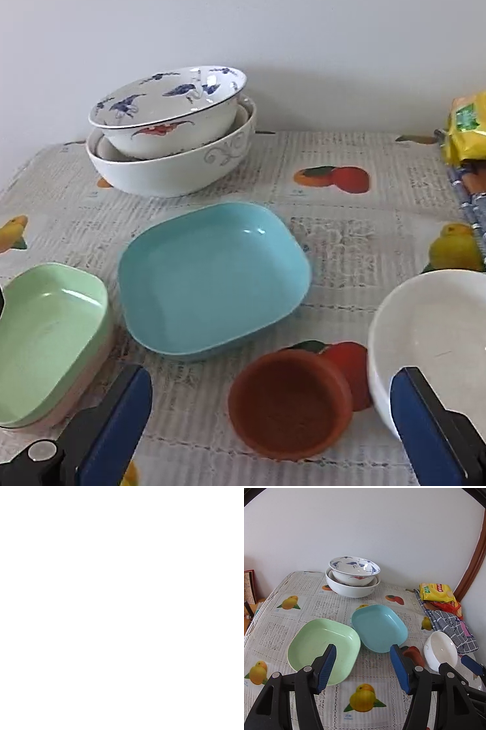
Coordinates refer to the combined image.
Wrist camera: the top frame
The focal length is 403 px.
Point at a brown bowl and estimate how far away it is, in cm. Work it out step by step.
Position in the image: (290, 414)
Edge pixels: (230, 422), (349, 389)
Apparent size = √((349 − 230)² + (422 − 389)²) = 123 px
Real size ≈ 7.2 cm
Depth = focal length × real size ÷ apparent size = 403 × 7.2 ÷ 123 = 23.6 cm
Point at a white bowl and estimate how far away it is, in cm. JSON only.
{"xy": [470, 348], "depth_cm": 23.9}
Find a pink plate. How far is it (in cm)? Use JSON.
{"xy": [68, 397], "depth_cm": 23.3}
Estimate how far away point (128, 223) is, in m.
0.400
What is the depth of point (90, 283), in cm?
29.6
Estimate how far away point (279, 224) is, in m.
0.330
